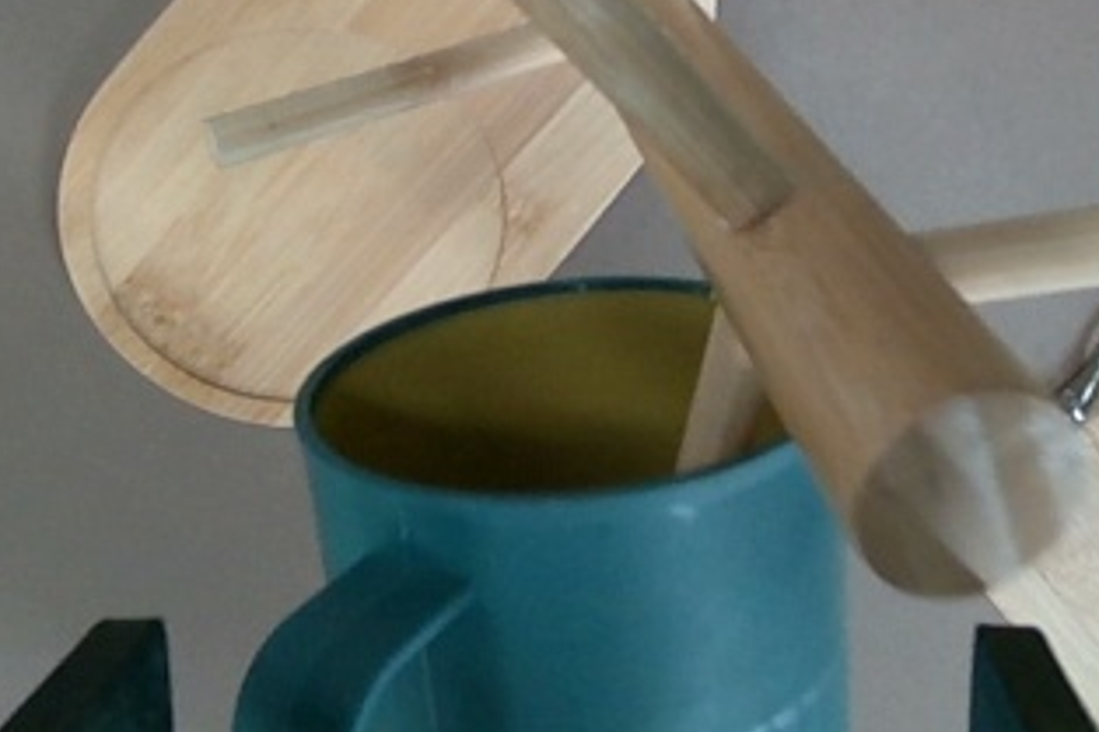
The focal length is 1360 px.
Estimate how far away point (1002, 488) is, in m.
0.127
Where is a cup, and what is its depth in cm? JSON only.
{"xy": [568, 649], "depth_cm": 16.4}
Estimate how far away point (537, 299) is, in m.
0.223
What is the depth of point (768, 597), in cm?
17.1
